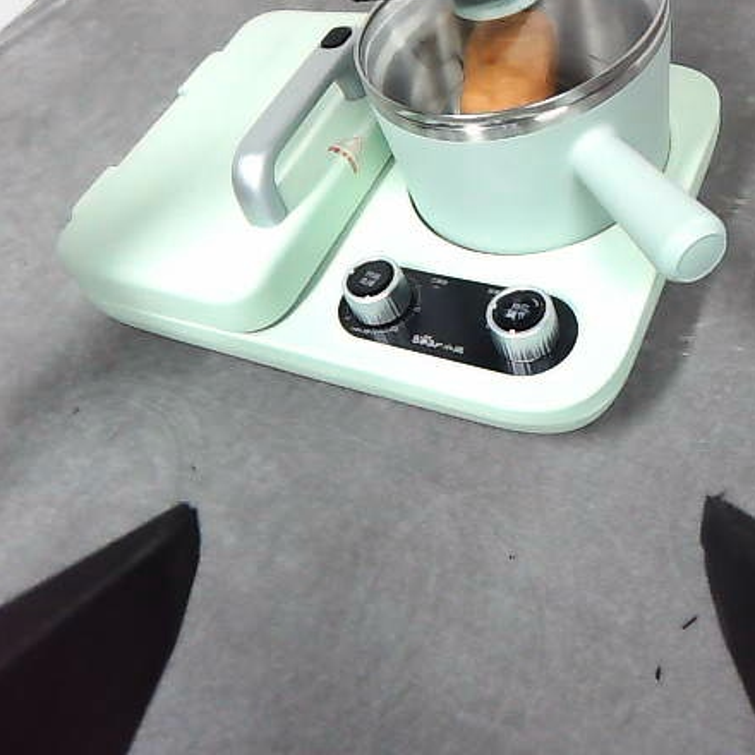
How do I reposition the tool tip sideways and up or down so it's aimed at the orange-brown oblong potato near (507, 57)? 2.8cm to the right, 6.4cm up
Determine if the end effector, advanced 66cm along its pointing direction, would still be short of the orange-brown oblong potato near (507, 57). no
